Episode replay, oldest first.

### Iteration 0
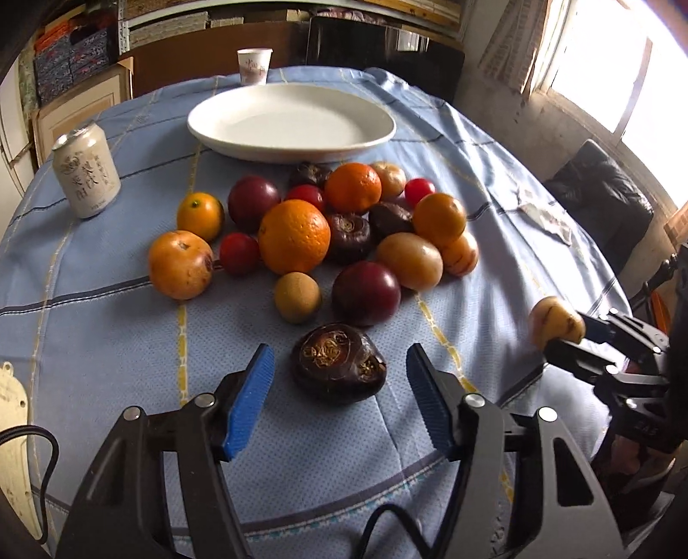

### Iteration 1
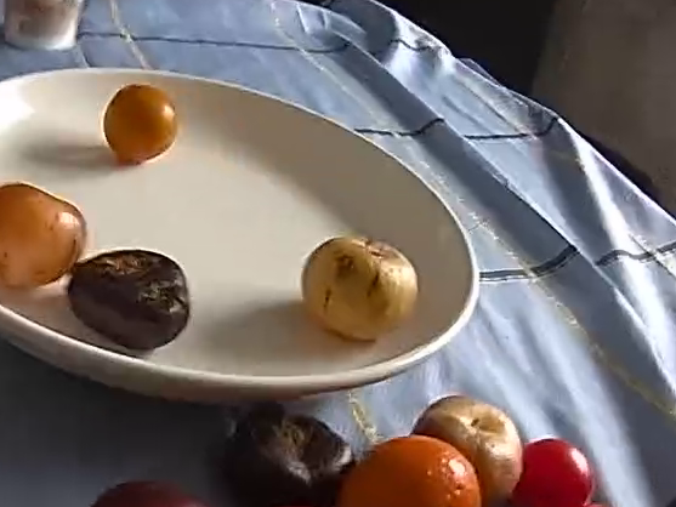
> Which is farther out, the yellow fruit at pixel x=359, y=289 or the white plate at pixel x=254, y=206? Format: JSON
{"answer": "white plate"}
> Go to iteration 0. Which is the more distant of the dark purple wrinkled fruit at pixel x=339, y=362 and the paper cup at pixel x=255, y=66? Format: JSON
{"answer": "paper cup"}
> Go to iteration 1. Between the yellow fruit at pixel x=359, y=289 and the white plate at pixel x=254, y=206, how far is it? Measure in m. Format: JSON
{"answer_m": 0.118}
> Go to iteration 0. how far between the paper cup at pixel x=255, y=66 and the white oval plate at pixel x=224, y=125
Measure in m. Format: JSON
{"answer_m": 0.247}
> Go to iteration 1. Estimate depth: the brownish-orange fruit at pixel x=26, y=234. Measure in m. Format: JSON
{"answer_m": 0.253}
